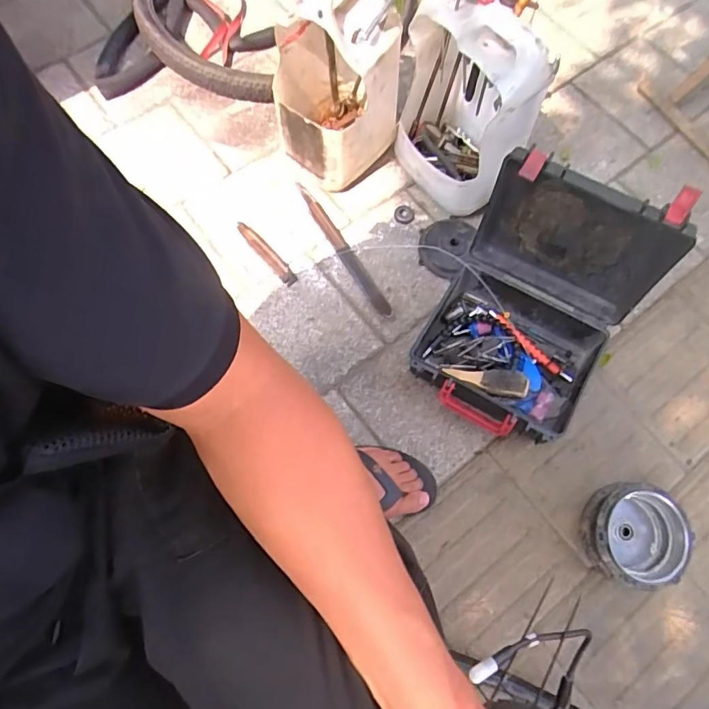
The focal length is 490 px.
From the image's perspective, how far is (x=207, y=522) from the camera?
1.181 feet

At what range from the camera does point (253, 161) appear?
105.7cm

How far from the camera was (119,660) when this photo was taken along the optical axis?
35.7 cm

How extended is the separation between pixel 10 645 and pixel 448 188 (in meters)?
0.897

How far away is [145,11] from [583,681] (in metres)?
1.540

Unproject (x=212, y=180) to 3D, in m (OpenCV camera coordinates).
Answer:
(-0.300, -0.367, 1.069)

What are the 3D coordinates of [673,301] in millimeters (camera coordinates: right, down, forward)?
(608, -101, 913)

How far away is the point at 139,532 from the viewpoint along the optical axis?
0.350m

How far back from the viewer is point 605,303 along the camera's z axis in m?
0.808

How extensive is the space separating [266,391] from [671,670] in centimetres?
80.5

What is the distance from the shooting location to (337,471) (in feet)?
0.992

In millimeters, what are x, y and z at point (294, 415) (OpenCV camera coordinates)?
(-37, 38, 306)

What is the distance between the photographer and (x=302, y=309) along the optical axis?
94.0 cm

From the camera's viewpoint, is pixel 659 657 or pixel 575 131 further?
pixel 575 131

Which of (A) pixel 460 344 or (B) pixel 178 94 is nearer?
(A) pixel 460 344

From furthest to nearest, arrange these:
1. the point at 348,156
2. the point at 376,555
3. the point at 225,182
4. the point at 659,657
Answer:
the point at 225,182, the point at 348,156, the point at 659,657, the point at 376,555

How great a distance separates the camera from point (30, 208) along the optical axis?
0.191 metres

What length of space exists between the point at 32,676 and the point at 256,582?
0.161 m

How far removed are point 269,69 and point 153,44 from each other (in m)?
0.252

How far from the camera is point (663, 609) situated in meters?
0.734

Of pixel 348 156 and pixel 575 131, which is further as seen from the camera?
pixel 575 131

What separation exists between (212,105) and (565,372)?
94.0cm

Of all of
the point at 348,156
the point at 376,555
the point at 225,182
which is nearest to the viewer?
the point at 376,555
